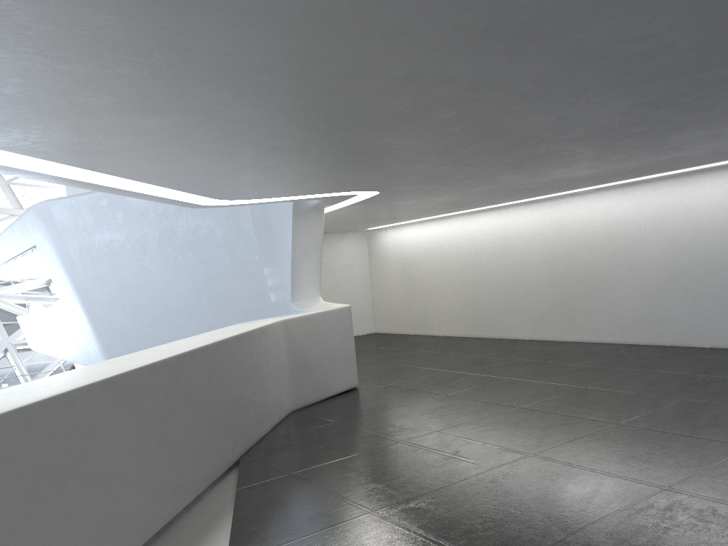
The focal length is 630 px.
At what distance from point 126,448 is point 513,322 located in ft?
45.9

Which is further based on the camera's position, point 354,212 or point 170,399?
point 354,212

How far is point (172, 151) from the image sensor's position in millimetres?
6295

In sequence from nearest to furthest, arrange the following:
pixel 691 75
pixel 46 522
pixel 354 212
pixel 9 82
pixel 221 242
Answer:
1. pixel 9 82
2. pixel 46 522
3. pixel 691 75
4. pixel 354 212
5. pixel 221 242

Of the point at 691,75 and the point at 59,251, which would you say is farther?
the point at 59,251

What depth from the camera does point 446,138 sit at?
7.67 metres

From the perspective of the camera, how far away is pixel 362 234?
23.7 meters

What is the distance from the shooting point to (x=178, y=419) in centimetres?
704

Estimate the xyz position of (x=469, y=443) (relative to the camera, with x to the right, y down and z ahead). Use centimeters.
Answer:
(139, 226, 832)

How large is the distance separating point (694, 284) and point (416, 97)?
11003mm

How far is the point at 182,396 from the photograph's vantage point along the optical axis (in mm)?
7172

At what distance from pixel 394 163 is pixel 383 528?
505 cm

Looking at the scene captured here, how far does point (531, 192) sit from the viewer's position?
14777 mm

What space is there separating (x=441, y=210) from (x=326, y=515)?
12.1 metres

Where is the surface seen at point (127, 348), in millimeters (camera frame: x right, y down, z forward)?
(-7424, 2378, 19802)

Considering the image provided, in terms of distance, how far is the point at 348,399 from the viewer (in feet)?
39.3

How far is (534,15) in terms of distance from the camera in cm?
397

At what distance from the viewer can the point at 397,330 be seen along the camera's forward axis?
74.4 feet

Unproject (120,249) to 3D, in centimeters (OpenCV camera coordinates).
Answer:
(-761, -72, 1969)

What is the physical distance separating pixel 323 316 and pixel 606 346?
7.41 m

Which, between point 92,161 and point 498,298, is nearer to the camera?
point 92,161

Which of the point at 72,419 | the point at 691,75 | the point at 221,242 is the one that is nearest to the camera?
the point at 72,419

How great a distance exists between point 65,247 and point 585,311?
1650 cm
